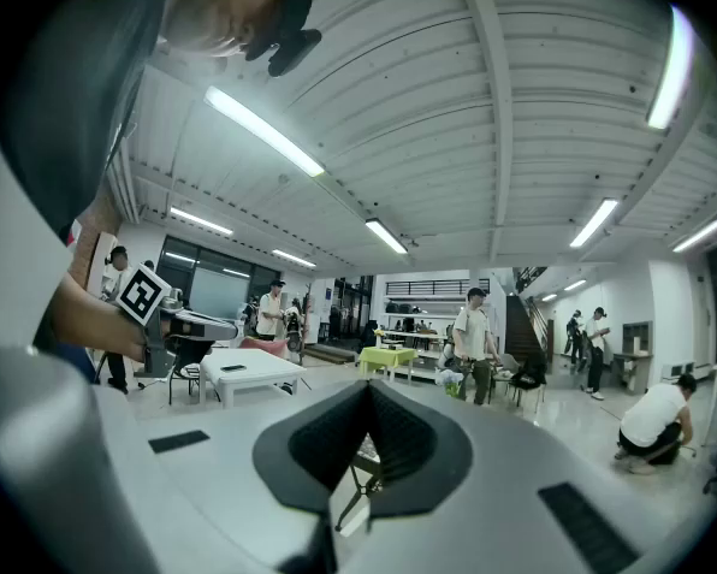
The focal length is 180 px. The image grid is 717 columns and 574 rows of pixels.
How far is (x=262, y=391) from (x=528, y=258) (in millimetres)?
4969

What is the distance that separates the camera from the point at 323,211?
2867 mm

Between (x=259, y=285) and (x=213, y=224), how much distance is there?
285.9 cm

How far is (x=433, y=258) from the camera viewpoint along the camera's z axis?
4289 mm

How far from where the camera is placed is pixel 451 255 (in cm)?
395.4

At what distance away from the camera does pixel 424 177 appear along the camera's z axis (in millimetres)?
1902

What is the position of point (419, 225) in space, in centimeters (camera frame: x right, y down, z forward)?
(104.5, -107.1, 297.0)

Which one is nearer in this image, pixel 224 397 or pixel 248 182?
pixel 224 397

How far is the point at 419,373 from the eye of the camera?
3464mm

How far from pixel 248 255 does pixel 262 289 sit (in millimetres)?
1160

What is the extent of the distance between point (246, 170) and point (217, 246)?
3.58m

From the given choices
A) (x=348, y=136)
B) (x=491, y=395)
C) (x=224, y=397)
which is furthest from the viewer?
(x=491, y=395)

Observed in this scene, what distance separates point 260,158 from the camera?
1.78m

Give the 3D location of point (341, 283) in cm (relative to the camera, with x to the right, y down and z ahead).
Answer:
(-60.3, -12.4, 625.3)

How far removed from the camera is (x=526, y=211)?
1.93 meters

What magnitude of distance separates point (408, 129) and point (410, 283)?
5088 mm

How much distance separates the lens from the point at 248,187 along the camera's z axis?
7.520ft

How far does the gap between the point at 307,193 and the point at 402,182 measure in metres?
1.34

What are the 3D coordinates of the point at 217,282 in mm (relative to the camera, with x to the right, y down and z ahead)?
(-3984, -155, 4441)

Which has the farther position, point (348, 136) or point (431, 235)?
point (431, 235)

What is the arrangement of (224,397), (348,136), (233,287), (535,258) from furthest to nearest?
(233,287) > (535,258) > (348,136) > (224,397)

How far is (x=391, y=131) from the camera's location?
4.579 ft

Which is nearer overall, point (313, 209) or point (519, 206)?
point (519, 206)
